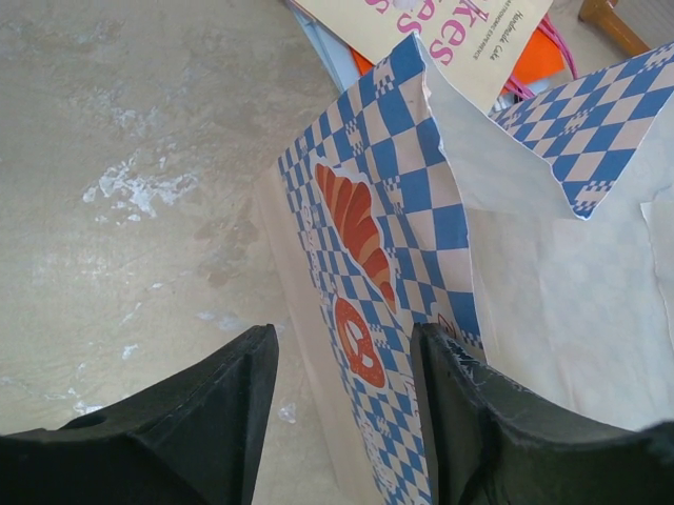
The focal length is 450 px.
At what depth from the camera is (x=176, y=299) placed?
354mm

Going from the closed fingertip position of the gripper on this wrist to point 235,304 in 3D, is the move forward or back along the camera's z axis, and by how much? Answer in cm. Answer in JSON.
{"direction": "forward", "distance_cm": 21.9}

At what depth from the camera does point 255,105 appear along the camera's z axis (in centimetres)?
37.0

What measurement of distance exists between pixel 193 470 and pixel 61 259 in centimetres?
30.9

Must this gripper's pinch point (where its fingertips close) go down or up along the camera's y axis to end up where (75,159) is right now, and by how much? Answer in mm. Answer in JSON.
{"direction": "up", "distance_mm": 93}

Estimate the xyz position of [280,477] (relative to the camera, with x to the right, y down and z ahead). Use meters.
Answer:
(-0.046, 0.187, 0.378)

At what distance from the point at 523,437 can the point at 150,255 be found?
336 mm

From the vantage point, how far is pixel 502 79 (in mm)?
397

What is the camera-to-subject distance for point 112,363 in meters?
0.342

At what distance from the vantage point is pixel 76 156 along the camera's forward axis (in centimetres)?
33.4

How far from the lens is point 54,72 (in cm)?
33.0

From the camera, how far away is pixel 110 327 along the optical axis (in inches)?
13.43

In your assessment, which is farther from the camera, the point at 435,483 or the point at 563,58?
the point at 563,58

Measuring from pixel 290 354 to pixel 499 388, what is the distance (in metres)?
0.307

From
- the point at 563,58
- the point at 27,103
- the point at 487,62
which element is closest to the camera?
the point at 27,103

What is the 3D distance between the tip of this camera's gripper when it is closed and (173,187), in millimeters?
252

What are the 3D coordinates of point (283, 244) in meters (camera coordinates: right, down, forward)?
(-0.043, -0.006, 0.376)

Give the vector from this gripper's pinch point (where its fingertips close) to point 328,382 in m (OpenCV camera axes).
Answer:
(-0.010, 0.086, 0.244)

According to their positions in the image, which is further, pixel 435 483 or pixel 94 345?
pixel 94 345

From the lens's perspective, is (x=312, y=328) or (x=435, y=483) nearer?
(x=435, y=483)

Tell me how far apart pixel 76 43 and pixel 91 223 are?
0.419 ft

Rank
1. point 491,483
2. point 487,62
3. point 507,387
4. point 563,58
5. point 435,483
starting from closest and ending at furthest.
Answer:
point 491,483 → point 507,387 → point 435,483 → point 487,62 → point 563,58

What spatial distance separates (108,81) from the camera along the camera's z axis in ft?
1.115

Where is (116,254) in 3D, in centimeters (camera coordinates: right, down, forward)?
(-16.1, 0.1, 34.2)

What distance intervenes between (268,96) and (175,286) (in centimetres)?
16.8

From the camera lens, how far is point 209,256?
361 mm

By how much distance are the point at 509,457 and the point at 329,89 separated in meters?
0.371
